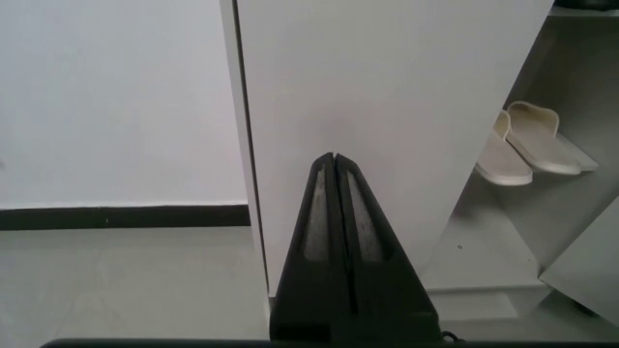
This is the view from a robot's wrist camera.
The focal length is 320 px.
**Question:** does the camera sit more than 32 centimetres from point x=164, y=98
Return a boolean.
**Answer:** True

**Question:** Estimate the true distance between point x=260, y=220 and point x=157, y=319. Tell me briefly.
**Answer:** Somewhere around 44.6 centimetres.

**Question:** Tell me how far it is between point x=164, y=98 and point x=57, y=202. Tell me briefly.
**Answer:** Roughly 42.0 centimetres in a straight line.

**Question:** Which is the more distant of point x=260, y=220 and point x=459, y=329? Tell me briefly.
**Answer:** Point x=459, y=329 is deeper.

